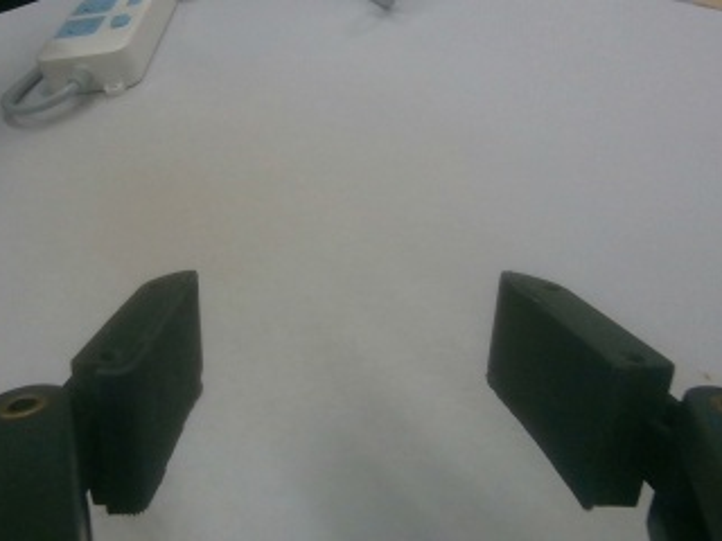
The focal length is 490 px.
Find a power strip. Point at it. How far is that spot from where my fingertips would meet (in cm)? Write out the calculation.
Where the fingertips would meet: at (342, 298), depth ≈ 11.2 cm
Power strip: at (102, 43), depth ≈ 34.4 cm
Ahead = object depth - fingertip depth = 34.4 - 11.2 = 23.2 cm
Right of the fingertips ≈ -15.0 cm
Down from the fingertips ≈ -16.6 cm
Total distance = √(ahead² + right² + down²) = √(23.2² + (-15.0)² + (-16.6)²) = 32.2 cm
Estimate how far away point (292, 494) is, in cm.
16.0
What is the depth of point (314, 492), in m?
0.160
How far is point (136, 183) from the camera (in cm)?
27.6
